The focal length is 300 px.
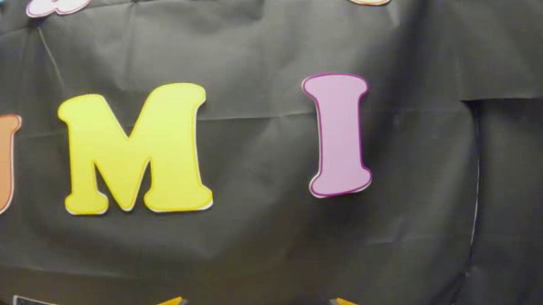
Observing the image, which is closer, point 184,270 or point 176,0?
point 184,270

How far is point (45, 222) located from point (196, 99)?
1.676 feet

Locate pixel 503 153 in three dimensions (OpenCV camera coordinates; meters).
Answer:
(0.639, -0.012, 0.622)

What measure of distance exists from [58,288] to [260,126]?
2.276 ft

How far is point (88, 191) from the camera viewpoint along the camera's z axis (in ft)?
1.892

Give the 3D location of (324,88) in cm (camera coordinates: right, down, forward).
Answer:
(12.8, -17.6, 67.9)

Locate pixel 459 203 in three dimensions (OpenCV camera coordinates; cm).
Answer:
(53.3, 14.9, 69.3)

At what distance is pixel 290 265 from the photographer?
2.108ft

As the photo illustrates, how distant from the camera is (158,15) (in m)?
0.655

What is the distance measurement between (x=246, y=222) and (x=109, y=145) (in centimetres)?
37.3

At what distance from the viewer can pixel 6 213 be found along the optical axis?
19.93 inches

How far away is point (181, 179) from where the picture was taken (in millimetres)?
615

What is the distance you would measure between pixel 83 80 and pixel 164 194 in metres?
0.387

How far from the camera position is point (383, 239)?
68.4 centimetres

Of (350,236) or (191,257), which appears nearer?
(191,257)

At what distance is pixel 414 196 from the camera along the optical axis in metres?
0.698

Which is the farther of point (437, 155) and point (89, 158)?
point (437, 155)

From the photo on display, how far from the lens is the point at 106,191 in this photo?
587 millimetres

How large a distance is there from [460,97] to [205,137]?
2.384 ft

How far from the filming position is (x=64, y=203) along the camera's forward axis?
1.840ft

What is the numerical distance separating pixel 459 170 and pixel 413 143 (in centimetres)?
17.1
